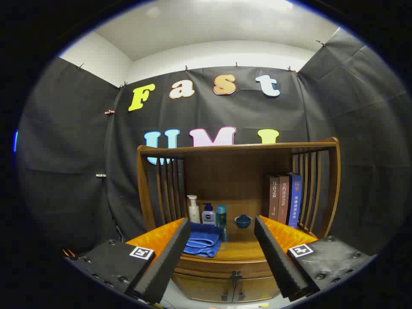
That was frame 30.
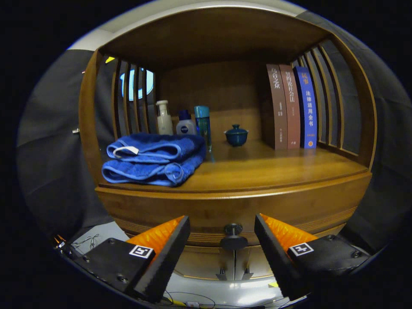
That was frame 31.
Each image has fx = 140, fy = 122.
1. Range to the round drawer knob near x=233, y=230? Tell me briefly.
Approximately 16 cm.
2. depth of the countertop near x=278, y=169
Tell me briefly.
Roughly 21 cm from the viewpoint.
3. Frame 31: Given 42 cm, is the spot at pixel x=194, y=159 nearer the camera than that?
yes
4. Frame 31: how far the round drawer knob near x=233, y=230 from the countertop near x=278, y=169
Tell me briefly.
About 13 cm apart.
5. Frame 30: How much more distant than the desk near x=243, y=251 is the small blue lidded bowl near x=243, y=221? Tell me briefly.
About 17 cm.
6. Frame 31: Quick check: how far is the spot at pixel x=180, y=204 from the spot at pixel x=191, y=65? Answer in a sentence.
I'd say 55 cm.
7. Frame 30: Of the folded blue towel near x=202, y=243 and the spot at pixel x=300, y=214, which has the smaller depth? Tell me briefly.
The folded blue towel near x=202, y=243, it seems.
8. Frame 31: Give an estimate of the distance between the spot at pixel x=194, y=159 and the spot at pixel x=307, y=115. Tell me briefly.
Roughly 30 cm.
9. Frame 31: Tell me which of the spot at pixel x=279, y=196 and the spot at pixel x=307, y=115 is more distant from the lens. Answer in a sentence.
That would be the spot at pixel x=307, y=115.
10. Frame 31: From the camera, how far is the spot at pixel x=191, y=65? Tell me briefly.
Maybe 44 cm.
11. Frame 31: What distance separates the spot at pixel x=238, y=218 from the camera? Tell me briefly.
17 cm or so.
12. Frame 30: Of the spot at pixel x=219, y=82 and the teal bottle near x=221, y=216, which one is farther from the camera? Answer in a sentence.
My answer is the spot at pixel x=219, y=82.
